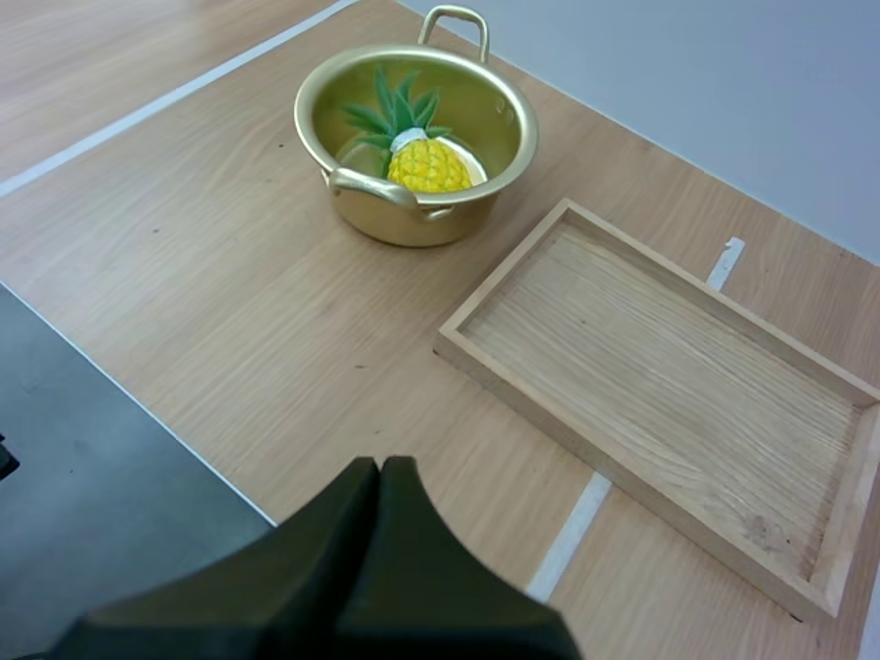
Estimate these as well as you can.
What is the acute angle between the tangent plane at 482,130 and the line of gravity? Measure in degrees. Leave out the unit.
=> 13
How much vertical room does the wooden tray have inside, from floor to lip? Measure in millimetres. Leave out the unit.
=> 16
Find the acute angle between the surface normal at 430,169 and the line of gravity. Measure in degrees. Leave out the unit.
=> 13
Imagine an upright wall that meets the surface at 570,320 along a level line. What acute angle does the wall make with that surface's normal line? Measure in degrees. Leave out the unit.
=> 0
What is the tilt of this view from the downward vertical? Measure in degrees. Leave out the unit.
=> 32
